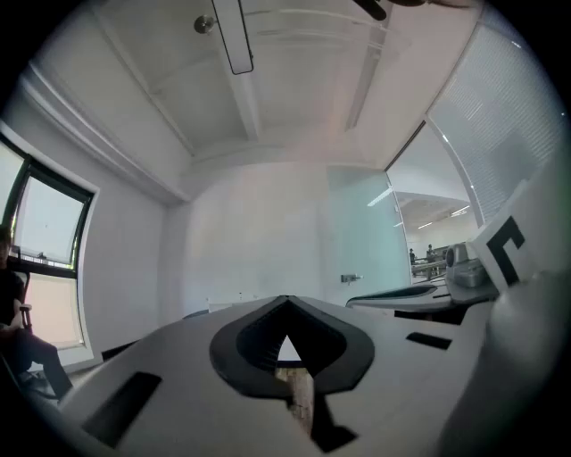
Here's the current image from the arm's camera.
Q1. Depth to the spot at pixel (305, 206), please. Answer in meters.
A1. 1.54 m

Q2. In the actual world, the spot at pixel (167, 159) is how far from the spot at pixel (305, 206) (meters)?
A2. 2.21 m

Q3. Find the distance between the spot at pixel (250, 274) and the camera. Answer in meters.
A3. 1.40 m

Q4. Distance of the spot at pixel (171, 247) from the lens (meters)?
A4. 1.55 m

Q5. Can you measure the spot at pixel (386, 148) to the spot at pixel (250, 274) (meters)?
A5. 2.40 m

Q6. the depth at the spot at pixel (386, 148) (meters)?
A6. 1.44 m

Q7. Please determine how far apart the spot at pixel (171, 247) and the spot at pixel (199, 170) are. Answer in meters.
A7. 1.29 m

Q8. Depth reading at the spot at pixel (167, 159) (meters)?
A8. 1.55 m

